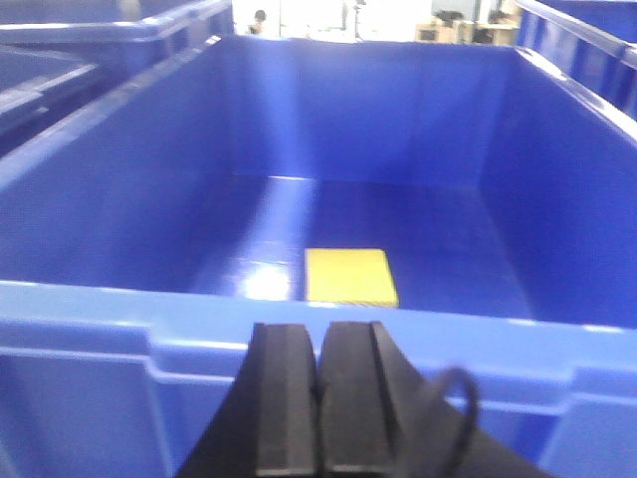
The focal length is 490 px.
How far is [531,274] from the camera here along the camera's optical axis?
1.363 ft

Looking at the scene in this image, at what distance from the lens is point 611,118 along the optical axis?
330 millimetres

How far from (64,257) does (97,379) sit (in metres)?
0.13

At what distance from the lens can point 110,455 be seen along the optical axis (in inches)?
7.13

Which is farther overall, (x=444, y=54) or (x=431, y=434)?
(x=444, y=54)

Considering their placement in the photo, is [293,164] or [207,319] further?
[293,164]

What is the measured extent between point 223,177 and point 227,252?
0.451ft

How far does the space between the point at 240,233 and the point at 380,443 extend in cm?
42.5

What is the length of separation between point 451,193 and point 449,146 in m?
0.06

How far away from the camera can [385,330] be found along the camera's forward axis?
10.7cm

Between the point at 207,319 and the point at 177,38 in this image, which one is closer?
the point at 207,319

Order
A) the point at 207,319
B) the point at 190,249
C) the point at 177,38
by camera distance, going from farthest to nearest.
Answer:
the point at 177,38
the point at 190,249
the point at 207,319

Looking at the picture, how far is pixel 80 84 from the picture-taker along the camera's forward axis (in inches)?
16.74

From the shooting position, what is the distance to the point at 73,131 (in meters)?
0.28

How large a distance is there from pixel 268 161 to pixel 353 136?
108 millimetres

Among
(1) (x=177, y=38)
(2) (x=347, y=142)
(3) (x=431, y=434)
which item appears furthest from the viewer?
(2) (x=347, y=142)

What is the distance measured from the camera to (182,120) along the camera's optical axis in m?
0.44

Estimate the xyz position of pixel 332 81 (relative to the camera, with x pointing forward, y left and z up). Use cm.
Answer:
(55.5, -1.7, 15.9)

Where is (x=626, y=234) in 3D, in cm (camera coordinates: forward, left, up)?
(29.4, -18.3, -0.7)

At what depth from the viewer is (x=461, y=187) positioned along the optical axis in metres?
0.60

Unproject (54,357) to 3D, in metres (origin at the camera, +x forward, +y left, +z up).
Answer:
(0.155, 0.082, -0.042)

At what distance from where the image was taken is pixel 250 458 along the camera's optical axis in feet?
0.23

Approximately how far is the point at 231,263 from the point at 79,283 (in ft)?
0.57
